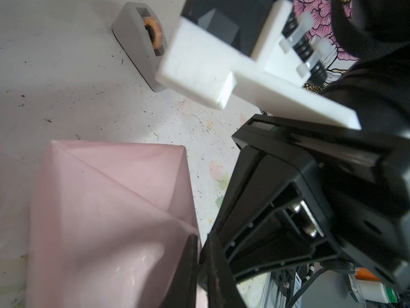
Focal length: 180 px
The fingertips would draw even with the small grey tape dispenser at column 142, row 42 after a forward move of 24.3cm.
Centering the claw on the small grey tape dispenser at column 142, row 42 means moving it 8.8cm to the left and 9.0cm up.
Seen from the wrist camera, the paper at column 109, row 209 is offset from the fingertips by 4.4cm to the left.
